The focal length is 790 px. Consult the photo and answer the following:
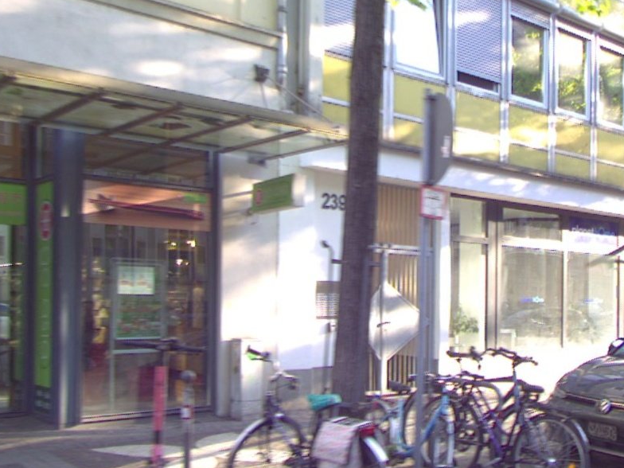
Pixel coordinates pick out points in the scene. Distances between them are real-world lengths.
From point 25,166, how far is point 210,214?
2111 millimetres

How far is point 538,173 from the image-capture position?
12987 mm

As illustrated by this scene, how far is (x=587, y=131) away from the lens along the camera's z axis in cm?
1444

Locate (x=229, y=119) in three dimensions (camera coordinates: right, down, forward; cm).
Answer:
(-80, -107, 788)

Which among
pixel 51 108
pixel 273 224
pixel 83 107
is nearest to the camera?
pixel 51 108

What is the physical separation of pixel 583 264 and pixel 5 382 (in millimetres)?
13790

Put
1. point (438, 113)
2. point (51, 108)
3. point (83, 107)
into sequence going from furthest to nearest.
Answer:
point (83, 107) > point (51, 108) > point (438, 113)

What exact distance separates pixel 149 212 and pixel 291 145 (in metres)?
2.14

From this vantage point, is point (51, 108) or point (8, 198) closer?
point (51, 108)

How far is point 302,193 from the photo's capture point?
8.89m

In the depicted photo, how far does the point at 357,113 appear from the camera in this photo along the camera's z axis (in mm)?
5754

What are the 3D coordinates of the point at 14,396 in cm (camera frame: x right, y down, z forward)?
(-343, 181, 918)

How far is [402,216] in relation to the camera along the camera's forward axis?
12.7m

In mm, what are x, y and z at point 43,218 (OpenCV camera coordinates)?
(-2971, -154, 8939)

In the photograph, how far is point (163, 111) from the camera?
7687 millimetres

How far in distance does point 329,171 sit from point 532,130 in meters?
4.48

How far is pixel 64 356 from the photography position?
27.6 ft

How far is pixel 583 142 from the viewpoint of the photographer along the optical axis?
14322mm

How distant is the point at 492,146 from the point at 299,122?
5360mm

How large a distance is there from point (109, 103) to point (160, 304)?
445cm

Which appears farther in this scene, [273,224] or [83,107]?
[273,224]

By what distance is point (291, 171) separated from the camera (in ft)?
33.4
